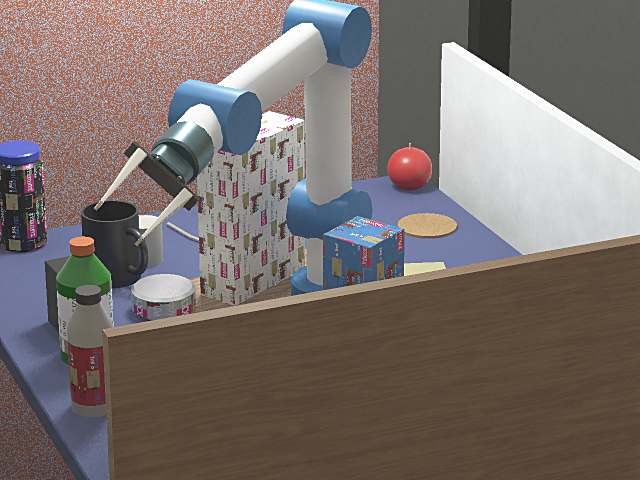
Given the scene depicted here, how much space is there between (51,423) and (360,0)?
106.8 cm

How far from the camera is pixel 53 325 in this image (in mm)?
2683

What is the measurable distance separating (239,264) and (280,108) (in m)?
0.587

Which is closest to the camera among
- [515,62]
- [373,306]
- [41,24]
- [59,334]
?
[373,306]

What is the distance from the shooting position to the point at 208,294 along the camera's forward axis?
9.070ft

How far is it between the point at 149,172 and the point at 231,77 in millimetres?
195

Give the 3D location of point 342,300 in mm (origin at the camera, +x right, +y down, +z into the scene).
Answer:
(24, 64, 2191)

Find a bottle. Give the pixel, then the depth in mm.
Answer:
[87,352], 2422 mm

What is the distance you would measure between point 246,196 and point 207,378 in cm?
57.9

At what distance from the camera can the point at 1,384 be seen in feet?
10.653

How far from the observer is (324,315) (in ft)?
7.182

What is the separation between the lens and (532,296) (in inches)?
90.02

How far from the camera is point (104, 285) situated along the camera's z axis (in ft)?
8.363

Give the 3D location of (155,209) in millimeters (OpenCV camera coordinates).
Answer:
(-259, -48, 3240)

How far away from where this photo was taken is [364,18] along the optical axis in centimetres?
259.4

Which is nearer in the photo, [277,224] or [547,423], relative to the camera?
[547,423]

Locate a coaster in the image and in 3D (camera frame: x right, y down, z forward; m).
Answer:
[427, 225], at (0.156, -0.021, 2.986)

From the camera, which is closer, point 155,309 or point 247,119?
point 247,119

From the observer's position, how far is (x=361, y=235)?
2.425m
